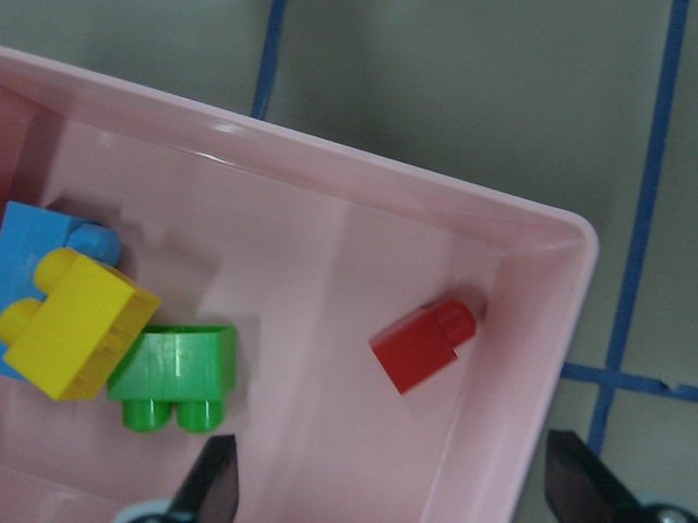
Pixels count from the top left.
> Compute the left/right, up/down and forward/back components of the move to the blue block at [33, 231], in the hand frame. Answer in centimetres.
Left by 18.5 centimetres; up by 6.3 centimetres; forward by 11.8 centimetres
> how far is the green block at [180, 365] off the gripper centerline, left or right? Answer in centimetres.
Left by 10.5 centimetres
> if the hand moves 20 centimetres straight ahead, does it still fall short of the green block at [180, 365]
No
